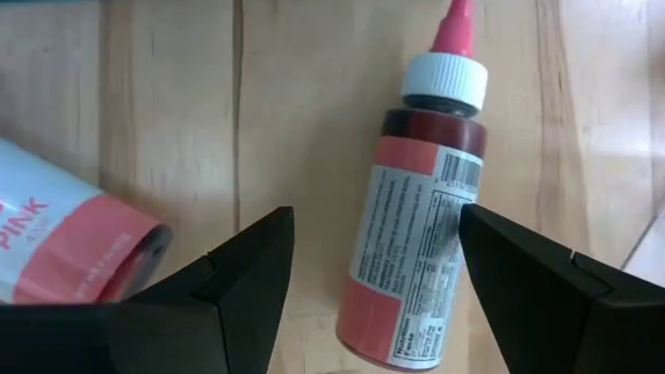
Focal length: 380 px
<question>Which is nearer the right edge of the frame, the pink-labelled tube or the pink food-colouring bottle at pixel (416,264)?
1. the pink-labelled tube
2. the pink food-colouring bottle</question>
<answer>2</answer>
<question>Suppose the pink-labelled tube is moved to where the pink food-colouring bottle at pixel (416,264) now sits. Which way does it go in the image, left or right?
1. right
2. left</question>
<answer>1</answer>
